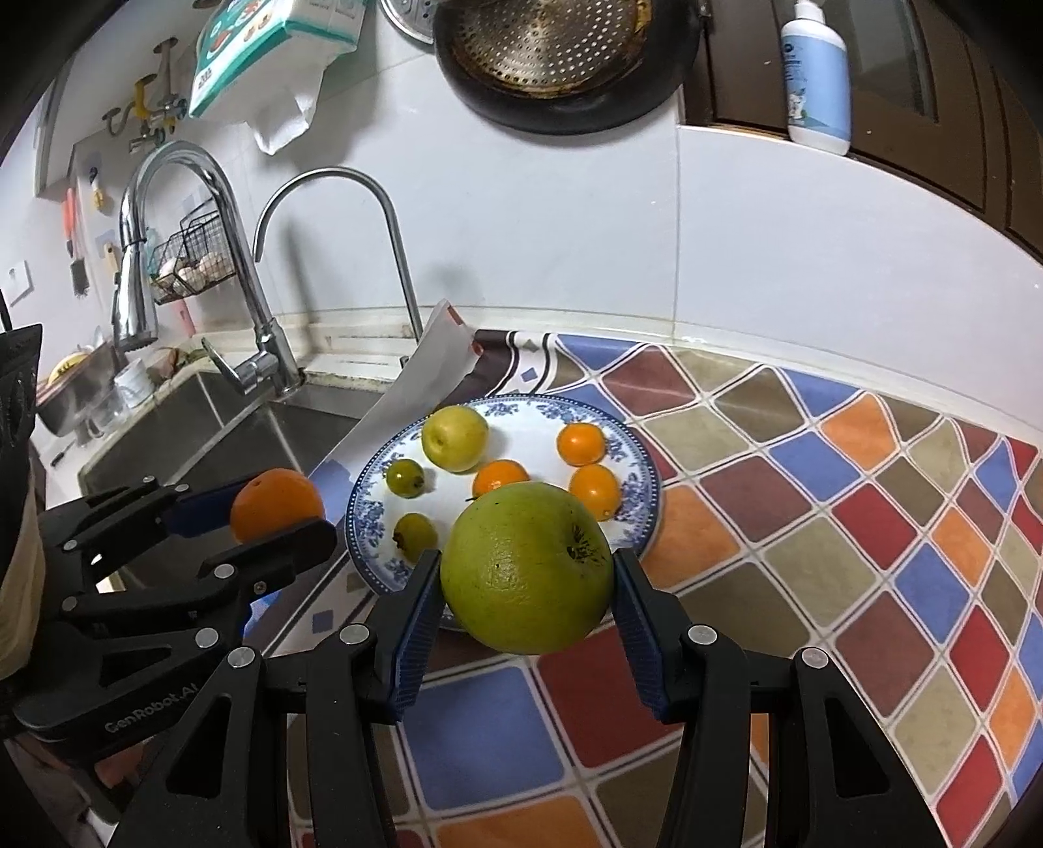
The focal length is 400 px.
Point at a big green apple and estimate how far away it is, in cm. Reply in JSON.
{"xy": [527, 568], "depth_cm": 9.1}
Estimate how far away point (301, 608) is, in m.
0.219
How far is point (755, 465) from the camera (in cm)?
27.8
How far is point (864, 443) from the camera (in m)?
0.274
